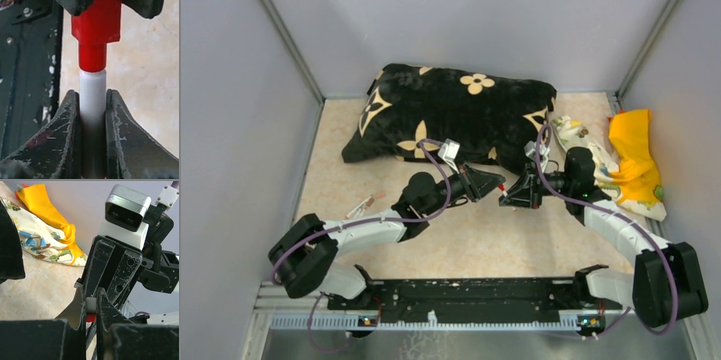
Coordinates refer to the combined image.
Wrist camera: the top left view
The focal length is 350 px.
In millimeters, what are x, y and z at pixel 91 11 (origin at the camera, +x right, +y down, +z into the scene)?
(1, -22, 96)

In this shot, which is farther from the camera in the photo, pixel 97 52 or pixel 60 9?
pixel 60 9

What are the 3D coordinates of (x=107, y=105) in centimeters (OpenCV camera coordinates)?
(0.7, 0.5, 12.5)

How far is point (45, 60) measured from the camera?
0.461 m

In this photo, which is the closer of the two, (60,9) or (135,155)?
(135,155)

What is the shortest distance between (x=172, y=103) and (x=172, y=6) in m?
0.127

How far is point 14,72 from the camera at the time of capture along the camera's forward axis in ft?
1.550

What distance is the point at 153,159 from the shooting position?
80 millimetres

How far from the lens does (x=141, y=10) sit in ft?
0.305

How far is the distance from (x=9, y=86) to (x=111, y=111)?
0.364 meters

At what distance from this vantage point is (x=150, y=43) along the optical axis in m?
0.393

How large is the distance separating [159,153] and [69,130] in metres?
0.028

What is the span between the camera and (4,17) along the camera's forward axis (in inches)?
21.46

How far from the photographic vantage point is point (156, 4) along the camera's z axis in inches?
3.54

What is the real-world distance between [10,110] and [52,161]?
0.378 metres

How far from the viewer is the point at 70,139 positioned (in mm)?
95
